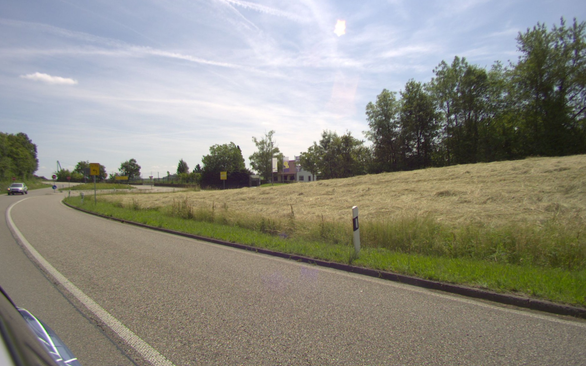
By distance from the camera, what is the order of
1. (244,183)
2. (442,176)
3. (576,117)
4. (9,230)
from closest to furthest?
(9,230) → (442,176) → (576,117) → (244,183)

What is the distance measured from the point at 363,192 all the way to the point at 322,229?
587 cm

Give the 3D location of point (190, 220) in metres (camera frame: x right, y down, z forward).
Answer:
(-4.63, 1.65, 13.76)

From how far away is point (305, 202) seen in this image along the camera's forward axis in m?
14.5

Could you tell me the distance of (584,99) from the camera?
21.5m

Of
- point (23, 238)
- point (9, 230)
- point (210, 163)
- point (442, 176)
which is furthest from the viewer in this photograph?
point (210, 163)

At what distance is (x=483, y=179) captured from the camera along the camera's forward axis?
1246 centimetres

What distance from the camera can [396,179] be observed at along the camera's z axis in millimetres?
15884

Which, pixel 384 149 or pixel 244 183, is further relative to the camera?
pixel 244 183

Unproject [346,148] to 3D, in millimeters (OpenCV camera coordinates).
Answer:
(6589, -4181, 37779)

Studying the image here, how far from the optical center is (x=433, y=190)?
12.2 m

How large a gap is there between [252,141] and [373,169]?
50.9 meters

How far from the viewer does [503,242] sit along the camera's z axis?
635 cm

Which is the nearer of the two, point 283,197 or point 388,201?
point 388,201

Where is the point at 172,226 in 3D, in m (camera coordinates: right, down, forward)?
(-4.41, 1.55, 11.12)

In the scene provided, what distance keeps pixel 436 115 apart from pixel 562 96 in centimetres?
1015

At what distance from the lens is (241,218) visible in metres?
11.3

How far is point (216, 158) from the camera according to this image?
76175 mm

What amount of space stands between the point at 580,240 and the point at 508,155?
22814 mm

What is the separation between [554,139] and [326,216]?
22.7 m

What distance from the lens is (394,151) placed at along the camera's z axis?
31.3 metres

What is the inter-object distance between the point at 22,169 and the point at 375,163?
282 ft

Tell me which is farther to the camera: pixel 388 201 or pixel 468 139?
pixel 468 139
